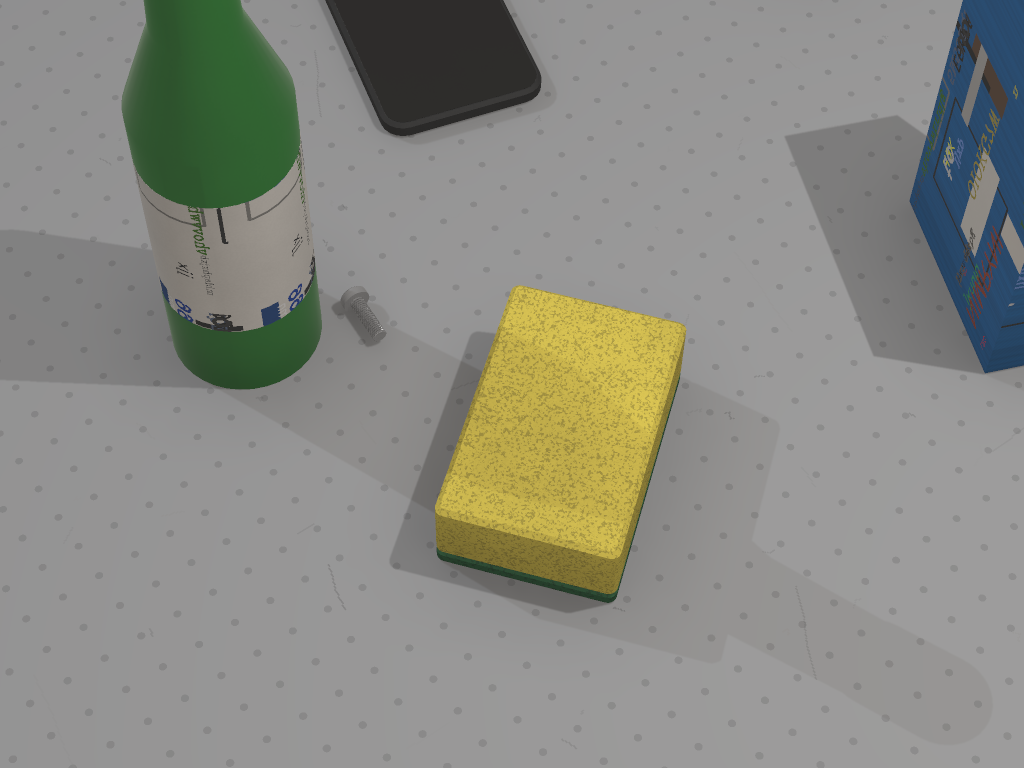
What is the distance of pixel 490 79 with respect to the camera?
0.91 meters

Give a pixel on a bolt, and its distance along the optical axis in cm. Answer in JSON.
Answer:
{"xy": [362, 310], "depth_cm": 84.1}

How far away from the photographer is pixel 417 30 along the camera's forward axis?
36.37 inches

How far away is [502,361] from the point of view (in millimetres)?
794

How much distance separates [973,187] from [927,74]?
129 millimetres

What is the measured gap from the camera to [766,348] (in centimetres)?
84.3

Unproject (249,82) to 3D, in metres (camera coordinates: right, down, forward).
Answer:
(-0.087, -0.100, 0.705)

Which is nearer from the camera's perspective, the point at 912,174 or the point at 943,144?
the point at 943,144

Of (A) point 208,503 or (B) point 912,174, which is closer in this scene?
(A) point 208,503

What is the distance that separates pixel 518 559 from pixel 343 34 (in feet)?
0.91

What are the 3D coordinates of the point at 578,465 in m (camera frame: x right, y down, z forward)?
(0.024, 0.030, 0.770)

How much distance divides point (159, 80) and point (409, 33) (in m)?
0.24

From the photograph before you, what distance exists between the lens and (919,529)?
0.80m

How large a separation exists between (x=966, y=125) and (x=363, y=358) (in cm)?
25.0

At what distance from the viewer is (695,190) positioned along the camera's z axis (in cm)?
88.7

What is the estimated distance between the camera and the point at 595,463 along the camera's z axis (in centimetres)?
77.0

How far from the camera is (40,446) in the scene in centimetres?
81.5

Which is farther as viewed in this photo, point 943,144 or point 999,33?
point 943,144
